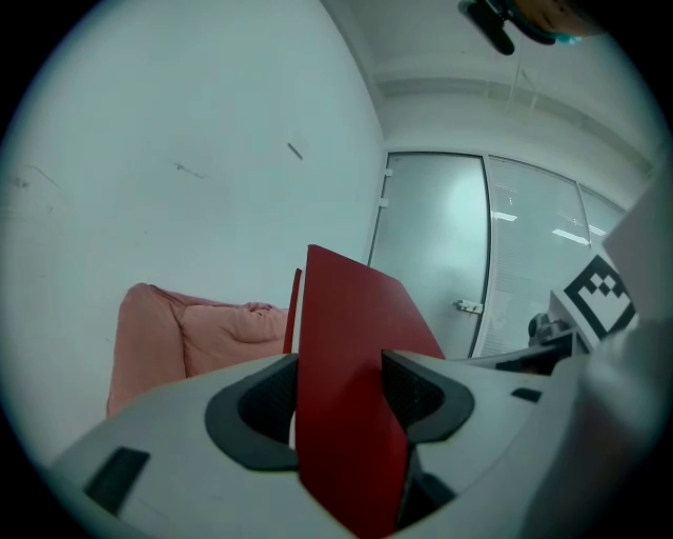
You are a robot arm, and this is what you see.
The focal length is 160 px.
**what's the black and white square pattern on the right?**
A fiducial marker

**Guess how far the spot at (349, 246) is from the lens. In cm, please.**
roughly 98.2 cm

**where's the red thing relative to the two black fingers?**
Between them

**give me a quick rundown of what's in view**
A gripper with black fingers is holding a red, book-like object in a white-walled room. A pink padded seat is against the wall on the left, and a frosted glass door and glass panels are at the back right. There's also a black and white marker at the right side.

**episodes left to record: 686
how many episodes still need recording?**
There are 686 episodes left to record.

